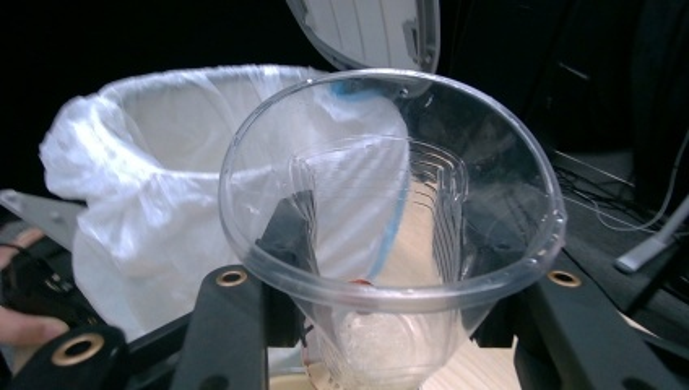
Less than 9.2 cm between the lens and the bag seen at (x=148, y=163)? (yes/no)
No.

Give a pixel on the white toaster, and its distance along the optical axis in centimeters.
I can't answer that: there isn't a white toaster in the photo.

